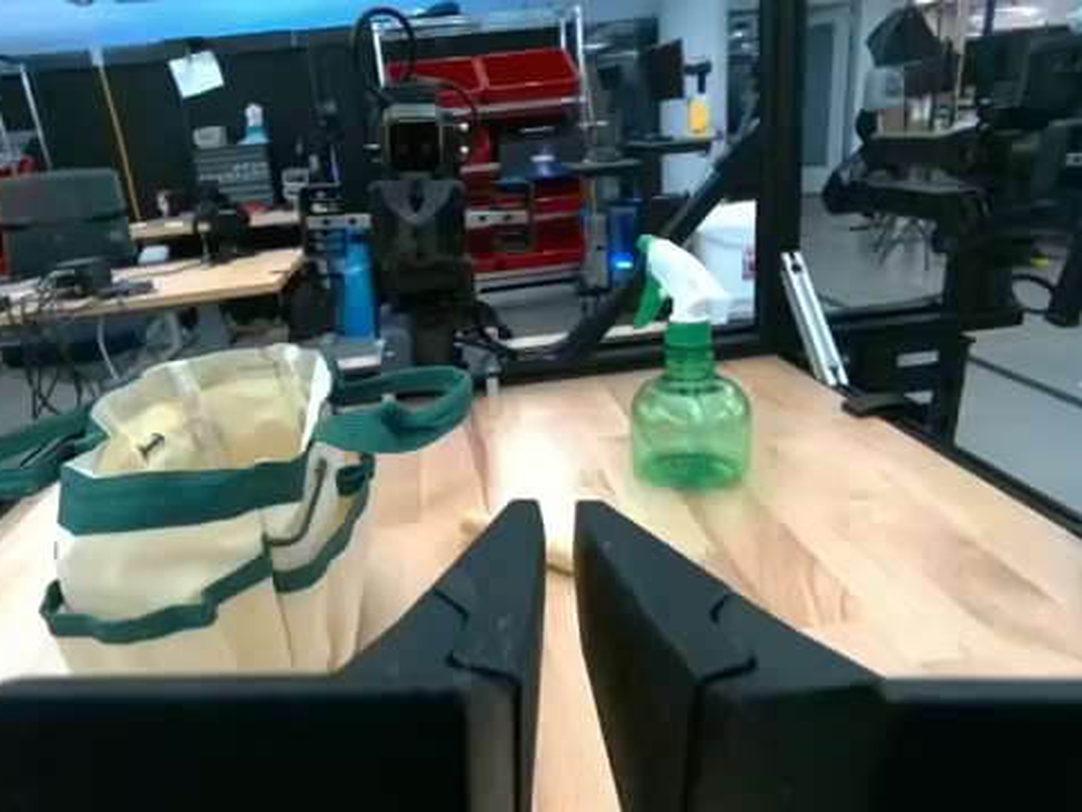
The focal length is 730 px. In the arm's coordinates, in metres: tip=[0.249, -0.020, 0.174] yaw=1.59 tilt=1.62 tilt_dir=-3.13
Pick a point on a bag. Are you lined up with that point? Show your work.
Bag: at (215, 474)
Going straight down, the gripper lands: below the picture
Gap right in the picture ≈ -0.113 m
Gap up in the picture ≈ 0.142 m
Picture right, in the arm's axes = (cos(yaw), sin(yaw)) = (cos(1.59), sin(1.59)) = (-0.019, 1.000)
Picture up, in the arm's axes = (-sin(yaw), cos(yaw)) = (-1.000, -0.019)
Move = gap right · picture right + gap up · picture up = -0.113 · (-0.019, 1.000) + 0.142 · (-1.000, -0.019) = (-0.140, -0.116) m
New position = tip + move = (0.249, -0.020) + (-0.140, -0.116) = (0.109, -0.136) m
Distance to move = √((-0.140)² + (-0.116)²) = 0.182 m
Lined up (within 0.02 m)? 0.182 ≥ 0.02, so no
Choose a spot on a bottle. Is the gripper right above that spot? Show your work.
Bottle: at (693, 404)
Going straight down, the gripper lands: below the picture
Gap right in the picture ≈ 0.116 m
Gap up in the picture ≈ 0.380 m
Picture right, in the arm's axes = (cos(yaw), sin(yaw)) = (cos(1.59), sin(1.59)) = (-0.019, 1.000)
Picture up, in the arm's axes = (-sin(yaw), cos(yaw)) = (-1.000, -0.019)
Move = gap right · picture right + gap up · picture up = 0.116 · (-0.019, 1.000) + 0.380 · (-1.000, -0.019) = (-0.382, 0.109) m
New position = tip + move = (0.249, -0.020) + (-0.382, 0.109) = (-0.133, 0.089) m
Distance to move = √((-0.382)² + 0.109²) = 0.397 m
Lined up (within 0.02 m)? 0.397 ≥ 0.02, so no
